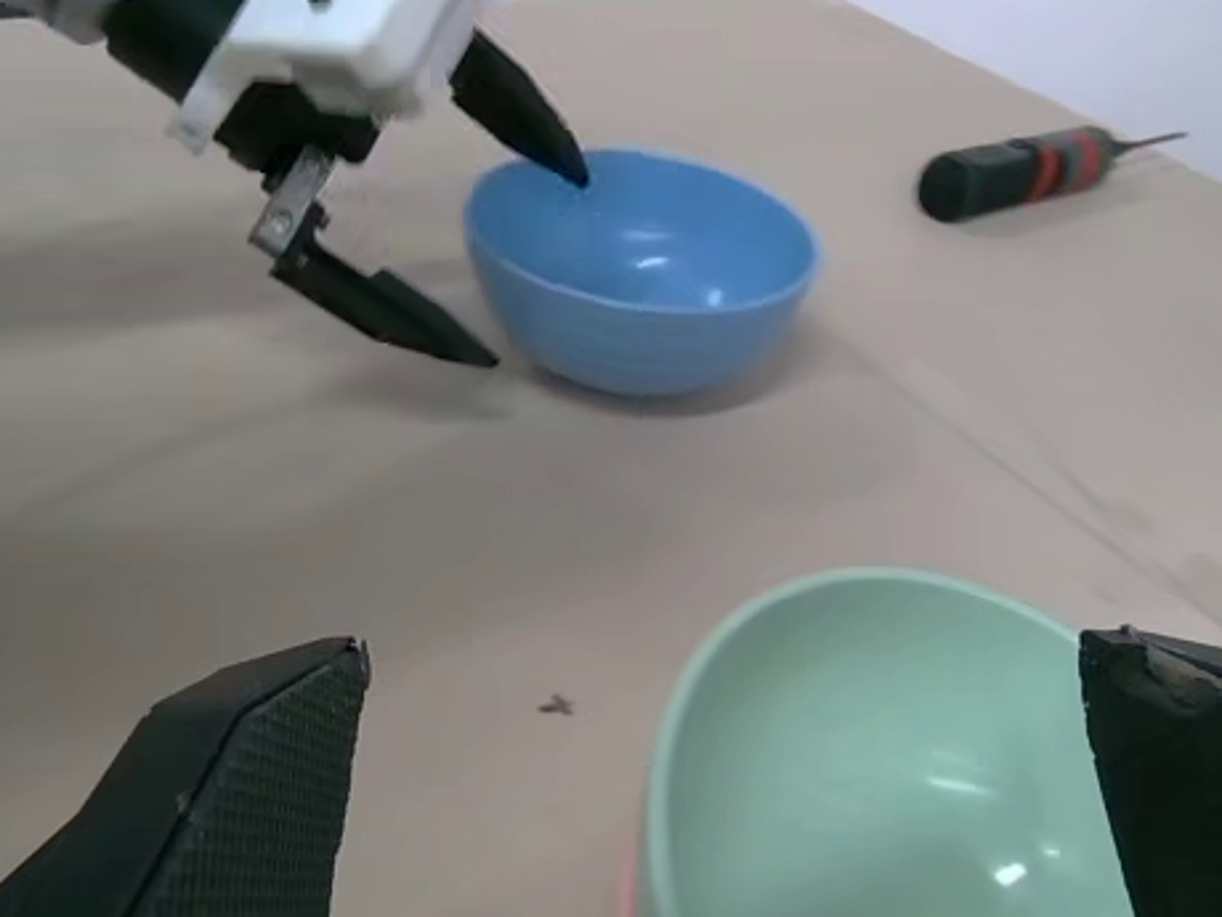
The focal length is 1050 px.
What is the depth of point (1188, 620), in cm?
35.8
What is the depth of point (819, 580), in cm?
21.6
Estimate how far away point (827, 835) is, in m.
0.238
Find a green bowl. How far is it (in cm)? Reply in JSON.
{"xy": [957, 862], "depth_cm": 24.3}
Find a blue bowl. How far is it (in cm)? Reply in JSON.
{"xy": [652, 283], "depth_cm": 44.1}
